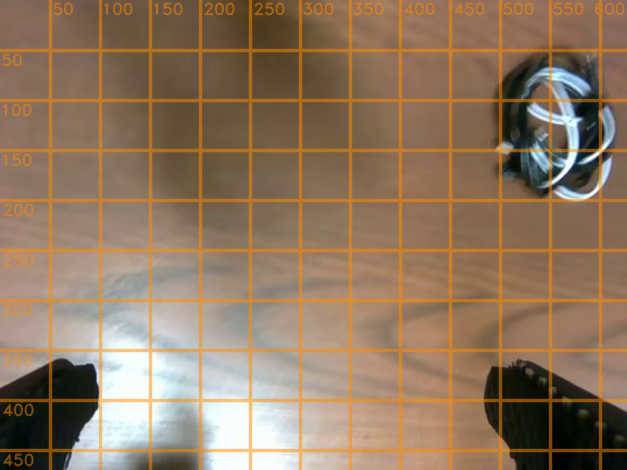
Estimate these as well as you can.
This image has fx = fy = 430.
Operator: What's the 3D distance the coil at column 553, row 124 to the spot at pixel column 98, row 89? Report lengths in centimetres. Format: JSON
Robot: {"answer_cm": 36.2}
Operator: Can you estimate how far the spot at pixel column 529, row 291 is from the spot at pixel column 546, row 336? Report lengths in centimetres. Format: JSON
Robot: {"answer_cm": 4.3}
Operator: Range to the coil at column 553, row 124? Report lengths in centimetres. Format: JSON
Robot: {"answer_cm": 37.2}
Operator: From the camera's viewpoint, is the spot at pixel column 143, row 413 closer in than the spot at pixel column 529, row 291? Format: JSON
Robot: {"answer": true}
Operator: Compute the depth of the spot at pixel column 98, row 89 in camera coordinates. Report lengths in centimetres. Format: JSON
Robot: {"answer_cm": 27.5}
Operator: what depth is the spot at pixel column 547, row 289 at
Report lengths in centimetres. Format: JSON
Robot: {"answer_cm": 37.3}
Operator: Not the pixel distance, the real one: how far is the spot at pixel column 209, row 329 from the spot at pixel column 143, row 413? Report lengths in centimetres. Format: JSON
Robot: {"answer_cm": 7.2}
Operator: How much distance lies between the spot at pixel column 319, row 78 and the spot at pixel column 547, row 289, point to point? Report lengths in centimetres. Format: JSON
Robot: {"answer_cm": 26.2}
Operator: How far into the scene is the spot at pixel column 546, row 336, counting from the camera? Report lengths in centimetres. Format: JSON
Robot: {"answer_cm": 37.3}
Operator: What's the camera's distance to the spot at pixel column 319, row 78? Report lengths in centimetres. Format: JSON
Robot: {"answer_cm": 31.6}
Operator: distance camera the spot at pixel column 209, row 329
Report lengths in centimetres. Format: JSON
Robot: {"answer_cm": 29.7}
